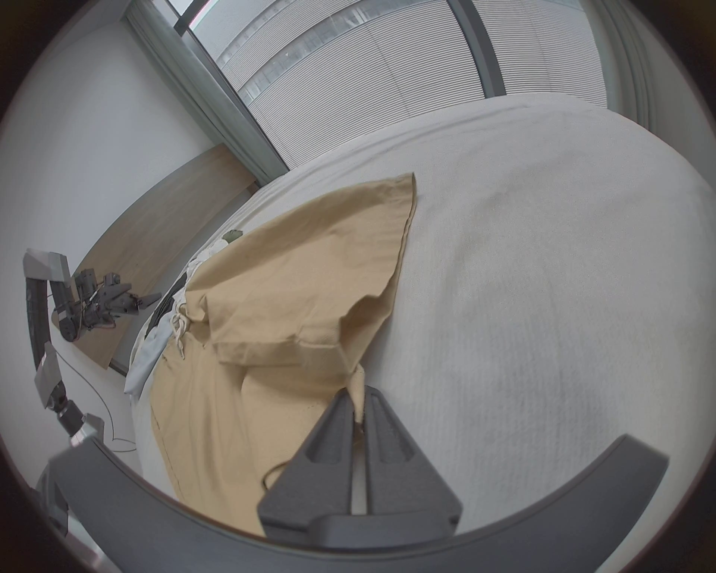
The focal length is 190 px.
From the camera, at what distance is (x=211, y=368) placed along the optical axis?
169mm

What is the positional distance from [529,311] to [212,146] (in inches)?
72.14

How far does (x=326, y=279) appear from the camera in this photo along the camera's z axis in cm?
14.0

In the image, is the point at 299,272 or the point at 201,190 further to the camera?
the point at 201,190

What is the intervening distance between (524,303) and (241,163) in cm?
169.2

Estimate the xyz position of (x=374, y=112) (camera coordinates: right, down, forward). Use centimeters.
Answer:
(9.9, -100.1, 87.4)

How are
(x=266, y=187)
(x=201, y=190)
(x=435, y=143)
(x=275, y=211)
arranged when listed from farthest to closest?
1. (x=266, y=187)
2. (x=201, y=190)
3. (x=275, y=211)
4. (x=435, y=143)

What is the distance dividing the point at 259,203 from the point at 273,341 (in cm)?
86.8

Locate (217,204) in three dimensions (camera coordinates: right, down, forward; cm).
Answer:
(-89.0, -52.8, 101.7)

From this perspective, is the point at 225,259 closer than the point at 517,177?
No

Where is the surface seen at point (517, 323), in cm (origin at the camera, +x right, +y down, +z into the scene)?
(8.2, 1.9, 8.0)

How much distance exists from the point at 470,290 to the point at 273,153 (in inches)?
58.45

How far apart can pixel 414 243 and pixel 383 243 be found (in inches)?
1.04

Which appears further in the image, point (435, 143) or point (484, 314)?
point (435, 143)

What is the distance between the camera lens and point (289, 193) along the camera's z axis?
1.849 ft

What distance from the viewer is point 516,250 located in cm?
10.5

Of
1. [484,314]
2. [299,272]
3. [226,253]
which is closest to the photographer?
[484,314]

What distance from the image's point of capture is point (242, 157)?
3.587 ft

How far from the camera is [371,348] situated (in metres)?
0.110

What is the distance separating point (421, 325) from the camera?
0.354ft

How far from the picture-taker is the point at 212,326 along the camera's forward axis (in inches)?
5.79

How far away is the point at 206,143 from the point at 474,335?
1817 mm

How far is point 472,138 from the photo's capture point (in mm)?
255
